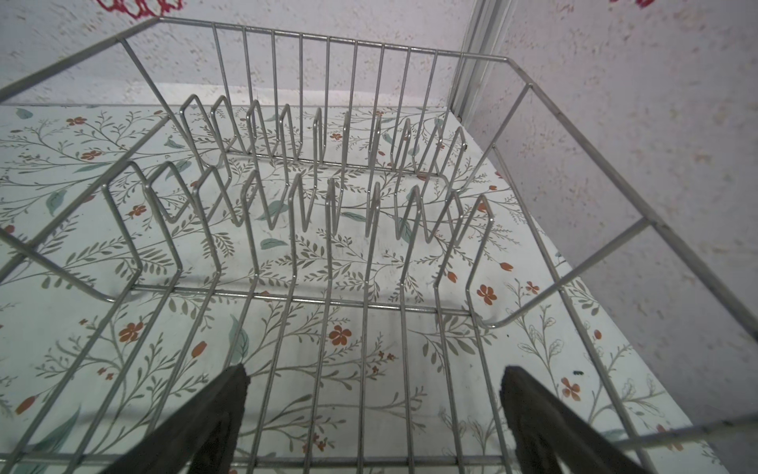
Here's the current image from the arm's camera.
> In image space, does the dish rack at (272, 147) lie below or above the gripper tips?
above
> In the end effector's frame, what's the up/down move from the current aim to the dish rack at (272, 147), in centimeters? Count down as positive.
-2.8
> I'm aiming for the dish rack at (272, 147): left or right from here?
left
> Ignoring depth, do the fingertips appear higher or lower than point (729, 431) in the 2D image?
higher
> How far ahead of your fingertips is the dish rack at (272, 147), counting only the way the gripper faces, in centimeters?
26.9
